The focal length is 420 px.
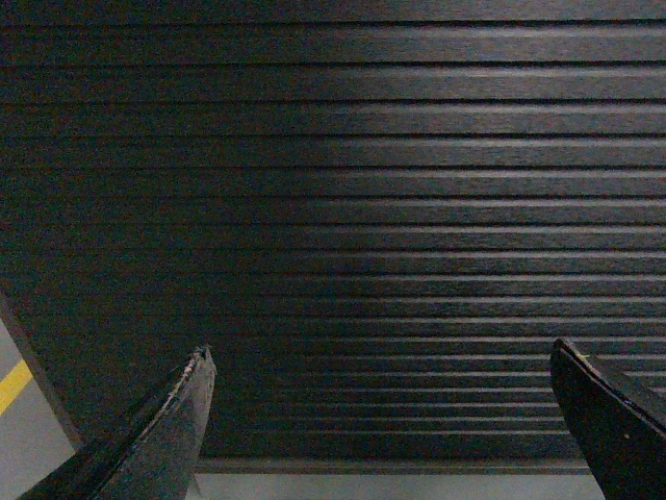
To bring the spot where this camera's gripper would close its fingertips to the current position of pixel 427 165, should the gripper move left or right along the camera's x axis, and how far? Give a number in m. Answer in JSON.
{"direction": "right", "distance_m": 0.052}

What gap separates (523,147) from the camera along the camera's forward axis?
0.968 ft

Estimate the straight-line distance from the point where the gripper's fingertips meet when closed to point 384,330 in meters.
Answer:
0.280

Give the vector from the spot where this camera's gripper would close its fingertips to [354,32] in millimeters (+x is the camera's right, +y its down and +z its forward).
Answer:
(-2, -162, 156)

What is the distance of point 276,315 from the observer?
36.9 cm

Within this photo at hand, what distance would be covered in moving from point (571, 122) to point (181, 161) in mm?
275

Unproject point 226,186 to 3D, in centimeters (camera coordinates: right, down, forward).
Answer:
(-8.6, -5.4, 31.0)

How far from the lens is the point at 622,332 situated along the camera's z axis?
1.213 feet

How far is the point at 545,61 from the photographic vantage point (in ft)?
0.881

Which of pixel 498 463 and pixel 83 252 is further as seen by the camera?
pixel 498 463

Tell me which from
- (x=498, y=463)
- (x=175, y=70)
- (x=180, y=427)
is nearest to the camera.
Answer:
(x=180, y=427)

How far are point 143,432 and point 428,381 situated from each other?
0.369 m

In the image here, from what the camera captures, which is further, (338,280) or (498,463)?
(498,463)

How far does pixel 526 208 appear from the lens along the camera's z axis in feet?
1.021

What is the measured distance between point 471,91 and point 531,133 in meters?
0.053

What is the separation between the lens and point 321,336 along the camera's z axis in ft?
1.254

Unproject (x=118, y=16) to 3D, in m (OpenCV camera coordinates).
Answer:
(-0.140, -0.152, 0.259)

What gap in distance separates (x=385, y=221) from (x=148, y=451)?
10.35 inches

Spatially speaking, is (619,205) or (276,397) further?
(276,397)

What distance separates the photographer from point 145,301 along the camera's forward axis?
1.184ft

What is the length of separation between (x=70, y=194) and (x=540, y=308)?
0.390m

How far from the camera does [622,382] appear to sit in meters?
0.082

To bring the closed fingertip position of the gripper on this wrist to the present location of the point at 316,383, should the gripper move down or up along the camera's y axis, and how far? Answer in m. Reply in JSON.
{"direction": "down", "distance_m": 0.102}

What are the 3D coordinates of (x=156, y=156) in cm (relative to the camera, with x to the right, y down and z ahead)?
(-13.4, -7.4, 29.9)

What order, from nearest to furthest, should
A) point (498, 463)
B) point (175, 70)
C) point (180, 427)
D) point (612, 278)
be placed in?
point (180, 427)
point (175, 70)
point (612, 278)
point (498, 463)

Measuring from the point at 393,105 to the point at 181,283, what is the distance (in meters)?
0.226

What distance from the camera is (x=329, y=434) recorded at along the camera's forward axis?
466mm
